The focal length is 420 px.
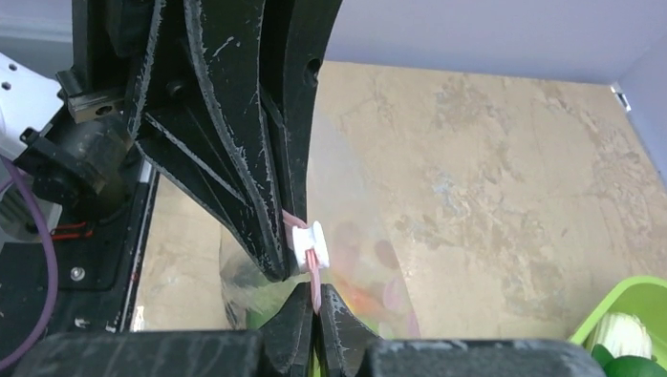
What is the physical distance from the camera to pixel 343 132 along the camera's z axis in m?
0.57

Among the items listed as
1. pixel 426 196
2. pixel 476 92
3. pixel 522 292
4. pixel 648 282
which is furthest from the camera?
pixel 476 92

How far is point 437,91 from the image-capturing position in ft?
2.11

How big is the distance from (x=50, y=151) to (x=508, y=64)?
663 mm

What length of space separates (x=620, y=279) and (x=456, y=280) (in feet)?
0.71

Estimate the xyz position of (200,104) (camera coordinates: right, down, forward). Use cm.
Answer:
(-4.7, -3.0, 14.4)

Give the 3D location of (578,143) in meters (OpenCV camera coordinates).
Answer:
(0.370, -0.068, 0.632)

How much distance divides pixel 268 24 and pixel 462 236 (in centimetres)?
45.0

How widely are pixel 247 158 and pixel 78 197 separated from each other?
12.30 inches

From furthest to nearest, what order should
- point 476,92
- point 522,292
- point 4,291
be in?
point 476,92, point 522,292, point 4,291

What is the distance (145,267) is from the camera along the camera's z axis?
436mm

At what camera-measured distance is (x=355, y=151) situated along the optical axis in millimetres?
558

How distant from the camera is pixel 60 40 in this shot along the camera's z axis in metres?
0.58

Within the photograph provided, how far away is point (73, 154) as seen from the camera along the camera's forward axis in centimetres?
34.2

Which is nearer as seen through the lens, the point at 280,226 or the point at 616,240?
the point at 280,226

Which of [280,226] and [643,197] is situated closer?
[280,226]

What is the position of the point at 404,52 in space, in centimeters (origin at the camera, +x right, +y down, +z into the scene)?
(11.3, -21.7, 66.5)

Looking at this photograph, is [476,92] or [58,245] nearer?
[58,245]

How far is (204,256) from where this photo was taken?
1.485 feet

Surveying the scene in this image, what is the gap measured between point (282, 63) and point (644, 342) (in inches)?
19.55

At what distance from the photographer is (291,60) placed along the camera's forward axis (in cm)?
12.3

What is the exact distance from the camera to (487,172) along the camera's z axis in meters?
0.57

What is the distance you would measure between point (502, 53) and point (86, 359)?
2.439 feet
